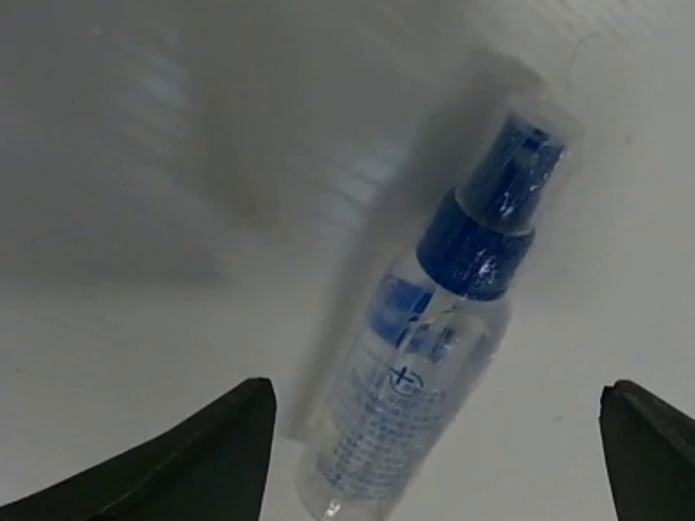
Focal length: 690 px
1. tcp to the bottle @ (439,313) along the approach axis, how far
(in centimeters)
2.0
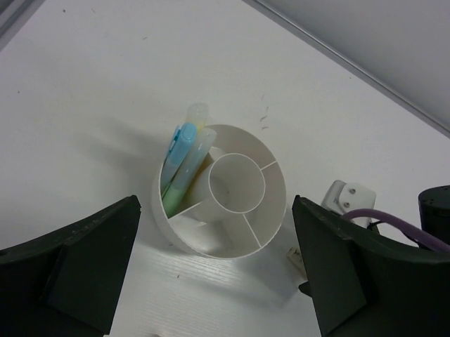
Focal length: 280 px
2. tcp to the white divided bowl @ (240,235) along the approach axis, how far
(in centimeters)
6.4
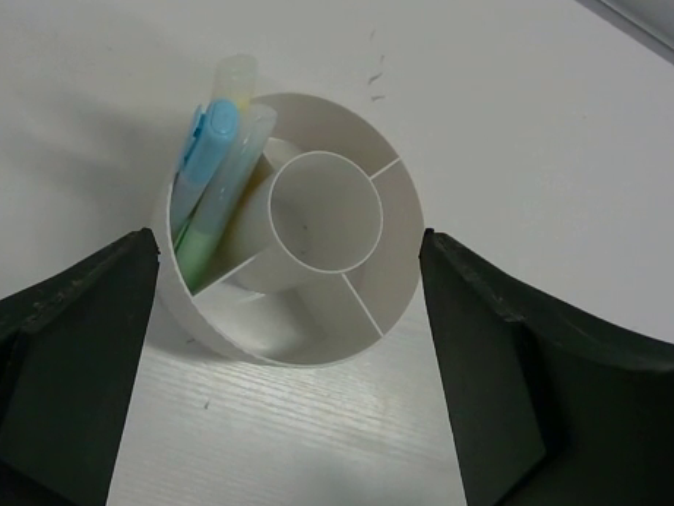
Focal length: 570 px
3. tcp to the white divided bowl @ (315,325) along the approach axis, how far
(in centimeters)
7.9
